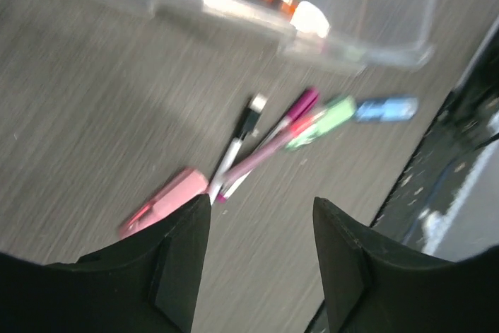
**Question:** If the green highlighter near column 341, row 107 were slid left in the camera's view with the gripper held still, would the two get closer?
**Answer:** Yes

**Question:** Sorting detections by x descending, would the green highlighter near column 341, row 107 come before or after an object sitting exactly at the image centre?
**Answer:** Before

